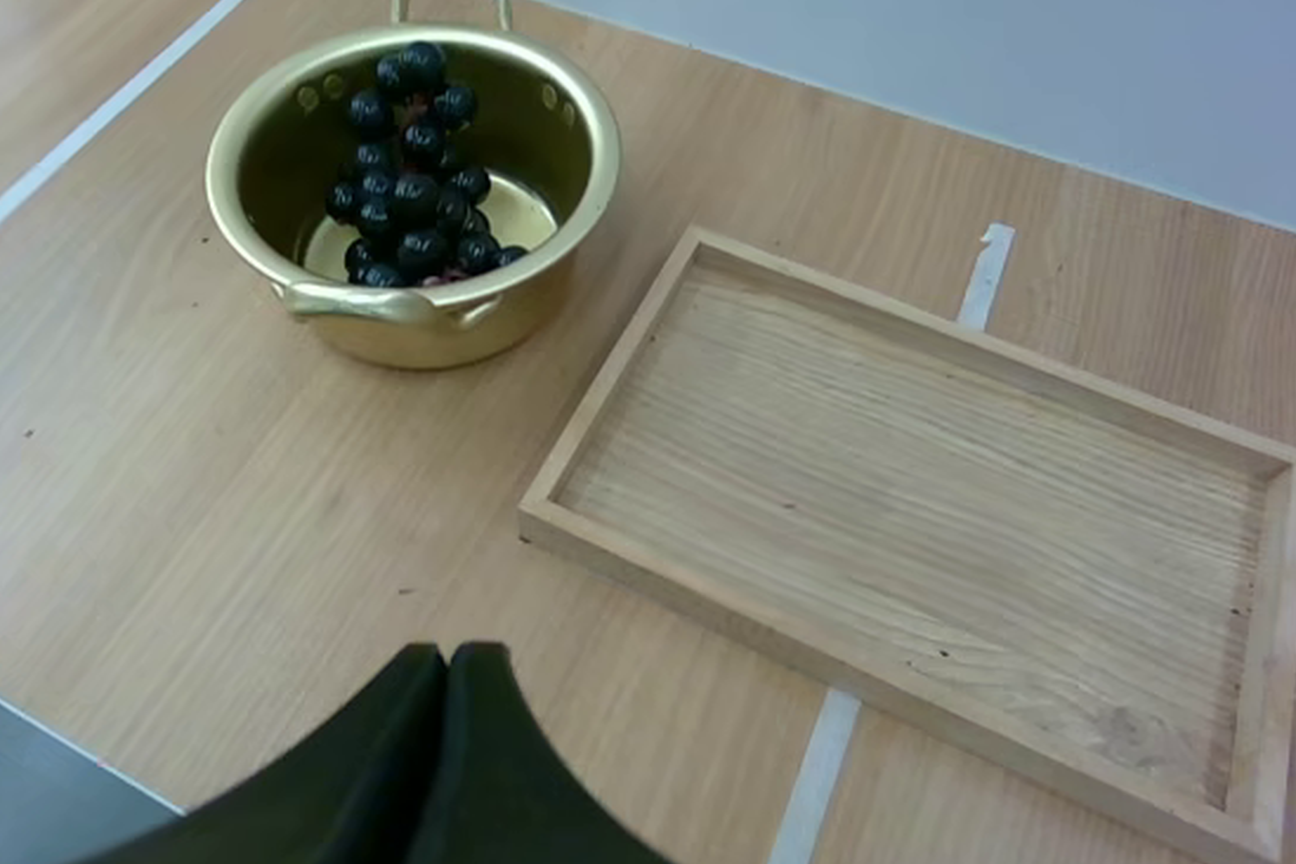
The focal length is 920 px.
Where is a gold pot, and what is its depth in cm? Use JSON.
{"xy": [541, 138], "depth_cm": 42.3}
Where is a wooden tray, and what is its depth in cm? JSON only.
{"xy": [1046, 563], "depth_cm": 34.2}
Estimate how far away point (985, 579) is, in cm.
33.9
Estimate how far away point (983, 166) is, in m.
0.462
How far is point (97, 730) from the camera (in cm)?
32.1
